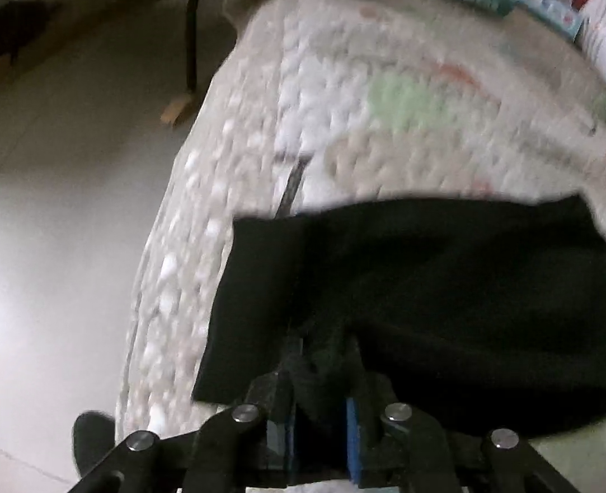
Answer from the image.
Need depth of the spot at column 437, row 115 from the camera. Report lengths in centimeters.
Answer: 27.0 cm
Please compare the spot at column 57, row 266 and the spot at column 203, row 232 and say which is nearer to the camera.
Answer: the spot at column 203, row 232
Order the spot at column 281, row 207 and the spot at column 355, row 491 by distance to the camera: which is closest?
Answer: the spot at column 355, row 491
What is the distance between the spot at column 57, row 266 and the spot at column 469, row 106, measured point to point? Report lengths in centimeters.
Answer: 61.3 cm
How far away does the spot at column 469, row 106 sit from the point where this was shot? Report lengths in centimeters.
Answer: 29.6 cm
